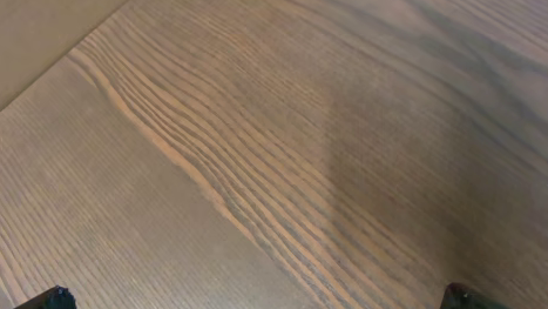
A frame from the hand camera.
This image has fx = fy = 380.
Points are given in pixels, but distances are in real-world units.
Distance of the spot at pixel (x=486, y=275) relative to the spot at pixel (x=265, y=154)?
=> Approx. 19.1 centimeters.
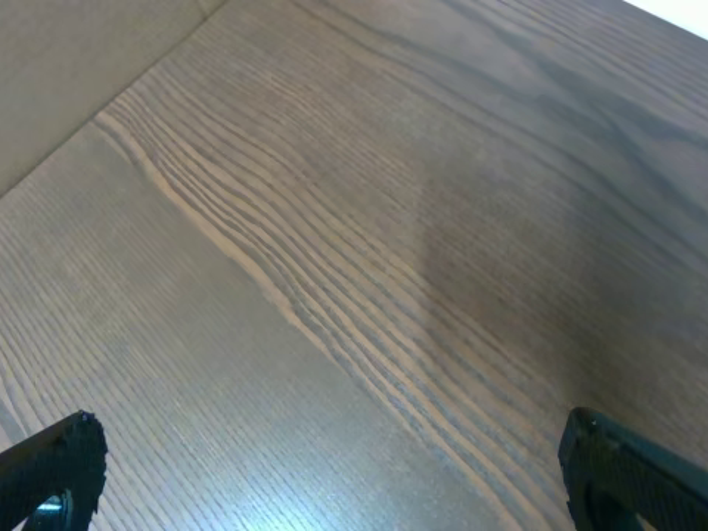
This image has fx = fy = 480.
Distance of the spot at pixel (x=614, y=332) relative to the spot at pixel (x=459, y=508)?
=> Approx. 13.9 centimeters.
